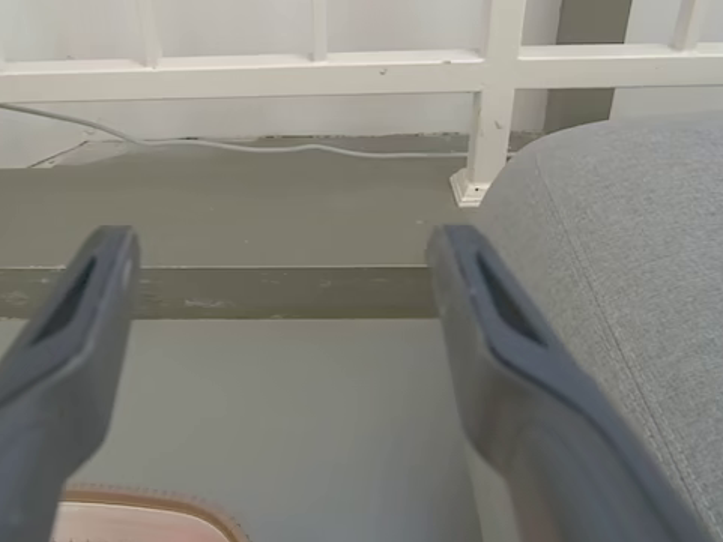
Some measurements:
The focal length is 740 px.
(1) depth from camera for the surface at [14, 222]
Solution: 86.1 cm
(2) Tell which is farther away: the basket at [154, 533] or the surface at [359, 185].
Solution: The surface at [359, 185]
(3) Tell me the distance from the viewpoint to the surface at [565, 24].
Solution: 104.5 cm
(4) From the camera's point of view, is the surface at [549, 364] more than 19 cm away?
Solution: No
(5) Using depth, how far is the basket at [154, 533] from the surface at [272, 38]?
Solution: 74.5 cm
